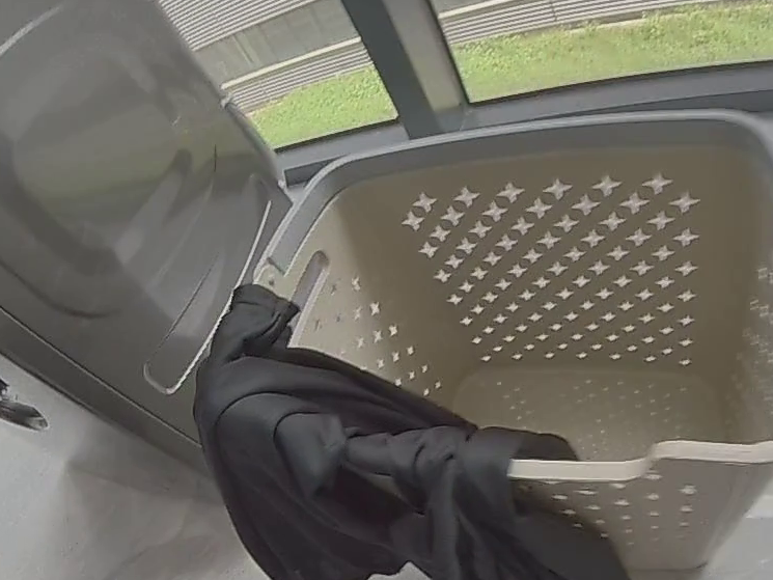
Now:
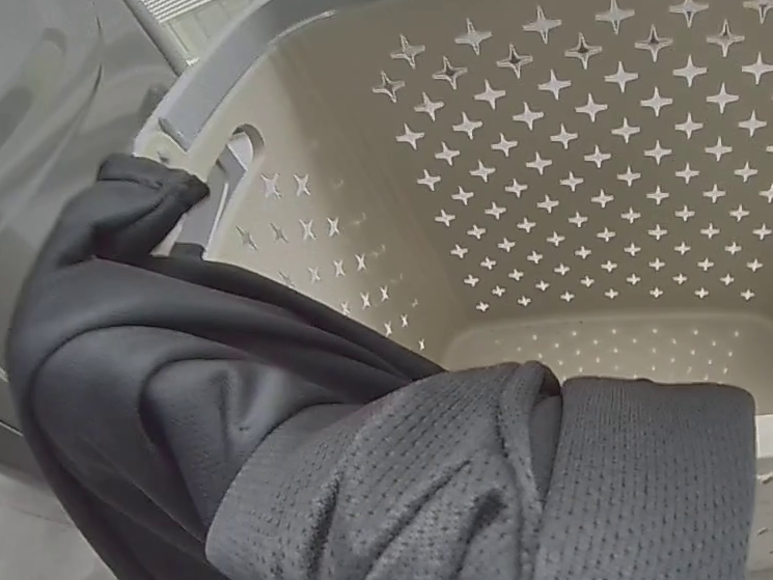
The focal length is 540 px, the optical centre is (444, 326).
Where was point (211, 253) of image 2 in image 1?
[296, 338]
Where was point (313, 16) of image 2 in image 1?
[363, 180]
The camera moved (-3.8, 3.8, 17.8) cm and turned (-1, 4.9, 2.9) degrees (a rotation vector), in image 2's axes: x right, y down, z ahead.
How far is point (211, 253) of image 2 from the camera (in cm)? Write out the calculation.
Match in image 1: (296, 338)
Lens distortion: too large to triangulate
Depth ≈ 25.7 cm
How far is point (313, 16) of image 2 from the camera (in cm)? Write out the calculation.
Match in image 1: (363, 180)
Lens distortion: too large to triangulate
Depth ≈ 26.7 cm
